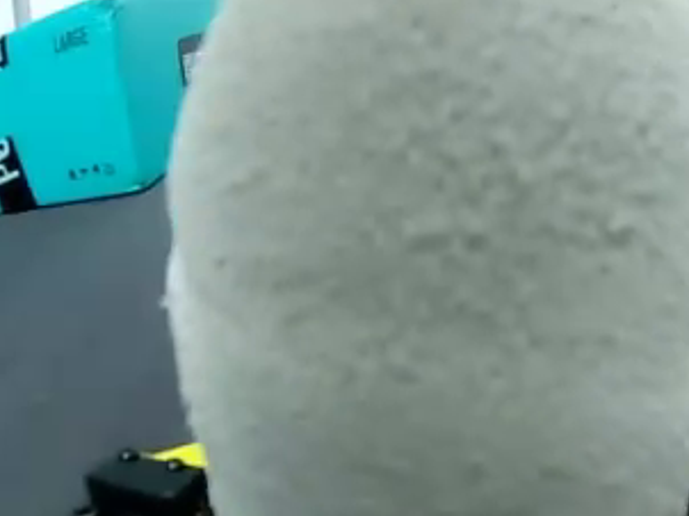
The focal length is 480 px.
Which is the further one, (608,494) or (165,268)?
(165,268)

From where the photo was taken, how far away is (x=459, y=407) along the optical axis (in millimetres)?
42

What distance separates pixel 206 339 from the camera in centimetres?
5.2

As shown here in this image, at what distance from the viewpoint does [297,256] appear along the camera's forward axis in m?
0.04

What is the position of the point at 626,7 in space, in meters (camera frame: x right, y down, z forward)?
(0.026, -0.025, 0.036)

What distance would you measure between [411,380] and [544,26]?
0.04m

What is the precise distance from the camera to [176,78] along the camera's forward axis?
393 mm

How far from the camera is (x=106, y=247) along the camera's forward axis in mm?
279

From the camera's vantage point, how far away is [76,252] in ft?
0.93

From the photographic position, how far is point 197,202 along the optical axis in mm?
51

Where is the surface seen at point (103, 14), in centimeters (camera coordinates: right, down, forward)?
(-18.2, -17.0, 28.3)

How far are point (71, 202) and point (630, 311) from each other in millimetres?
426

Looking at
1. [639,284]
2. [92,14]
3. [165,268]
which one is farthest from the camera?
[92,14]

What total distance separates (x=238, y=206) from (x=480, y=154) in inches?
0.94

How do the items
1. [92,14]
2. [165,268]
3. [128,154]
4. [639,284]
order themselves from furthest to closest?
[128,154] > [92,14] > [165,268] > [639,284]

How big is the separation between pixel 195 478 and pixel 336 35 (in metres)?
0.07

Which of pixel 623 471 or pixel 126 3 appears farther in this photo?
pixel 126 3

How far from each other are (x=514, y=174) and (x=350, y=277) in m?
0.02

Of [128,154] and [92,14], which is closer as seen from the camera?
[92,14]

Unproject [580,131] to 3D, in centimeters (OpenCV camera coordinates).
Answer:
(2.0, -1.1, 3.8)

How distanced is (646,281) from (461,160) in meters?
0.02

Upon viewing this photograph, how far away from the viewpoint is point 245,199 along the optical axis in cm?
4.7

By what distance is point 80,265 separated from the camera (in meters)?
0.26
